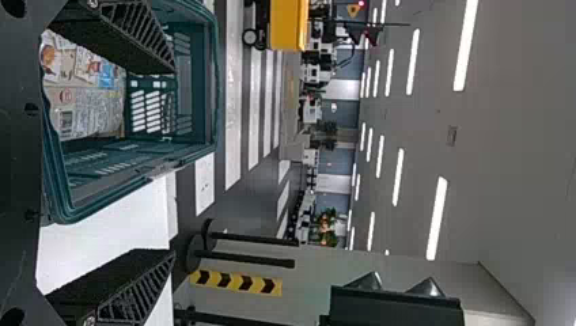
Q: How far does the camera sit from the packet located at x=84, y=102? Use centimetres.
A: Roughly 34.5 cm from the viewpoint.
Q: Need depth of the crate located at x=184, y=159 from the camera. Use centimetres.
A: 37.1 cm.
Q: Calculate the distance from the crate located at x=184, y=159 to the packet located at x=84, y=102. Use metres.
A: ~0.131 m
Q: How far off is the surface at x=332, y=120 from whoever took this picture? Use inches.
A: I'd estimate 445.1 in.
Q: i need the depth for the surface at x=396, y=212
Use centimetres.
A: Around 627.6 cm.
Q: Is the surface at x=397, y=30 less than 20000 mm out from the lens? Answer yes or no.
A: yes
